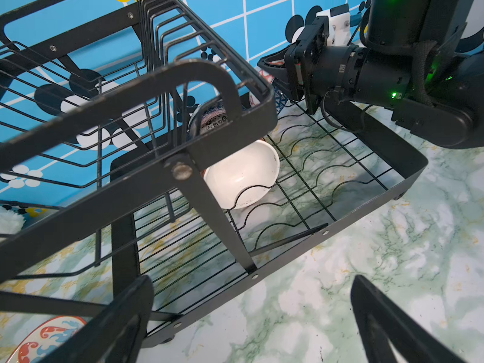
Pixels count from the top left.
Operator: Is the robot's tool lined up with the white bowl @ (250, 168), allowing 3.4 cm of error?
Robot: No
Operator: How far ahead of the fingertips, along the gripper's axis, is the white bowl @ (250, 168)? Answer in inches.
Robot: About 9.5 in
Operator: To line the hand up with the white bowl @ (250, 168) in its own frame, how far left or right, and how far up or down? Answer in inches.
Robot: 0.3 in to the right, then 2.4 in down
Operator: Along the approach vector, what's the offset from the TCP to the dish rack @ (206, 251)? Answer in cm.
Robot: About 16.5 cm
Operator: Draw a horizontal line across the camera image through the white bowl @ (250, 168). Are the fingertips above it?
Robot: No
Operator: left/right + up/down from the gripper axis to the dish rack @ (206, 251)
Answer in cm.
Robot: 6.3 cm to the left, then 15.7 cm down
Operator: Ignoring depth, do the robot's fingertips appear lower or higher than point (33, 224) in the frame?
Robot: Lower
